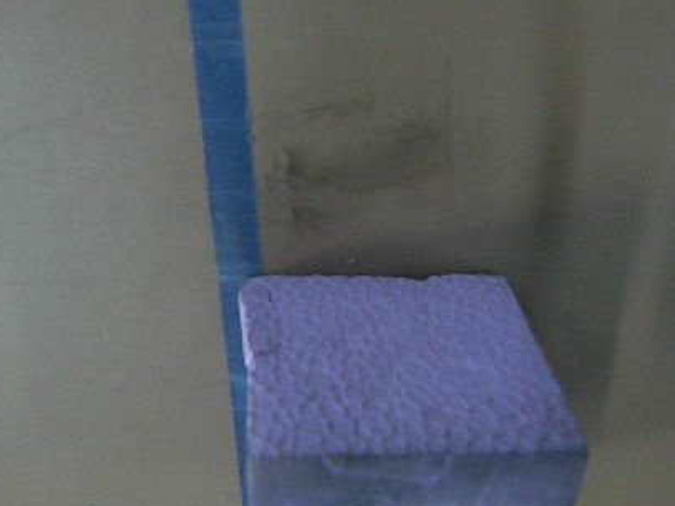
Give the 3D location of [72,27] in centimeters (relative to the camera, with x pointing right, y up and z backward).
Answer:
(-5.1, 4.3, -14.5)

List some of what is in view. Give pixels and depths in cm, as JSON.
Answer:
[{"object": "purple block", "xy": [412, 445], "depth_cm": 13.0}]

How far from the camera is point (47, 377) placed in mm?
183

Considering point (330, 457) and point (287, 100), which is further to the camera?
point (287, 100)

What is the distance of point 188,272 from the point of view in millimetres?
172

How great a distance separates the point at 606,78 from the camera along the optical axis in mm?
158

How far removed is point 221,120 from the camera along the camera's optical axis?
156 millimetres

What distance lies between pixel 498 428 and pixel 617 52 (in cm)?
7.9

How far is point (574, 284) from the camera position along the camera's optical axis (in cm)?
18.1

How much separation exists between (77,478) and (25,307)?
0.05 m

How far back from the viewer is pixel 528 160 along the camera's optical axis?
165 mm

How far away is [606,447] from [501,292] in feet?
0.21

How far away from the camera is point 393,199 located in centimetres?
16.7

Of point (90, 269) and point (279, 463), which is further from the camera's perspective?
point (90, 269)

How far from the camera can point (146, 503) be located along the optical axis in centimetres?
20.4

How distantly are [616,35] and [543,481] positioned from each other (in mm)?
87

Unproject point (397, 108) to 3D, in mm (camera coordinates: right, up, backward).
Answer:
(12, 29, -158)

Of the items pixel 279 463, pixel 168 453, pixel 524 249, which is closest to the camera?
pixel 279 463
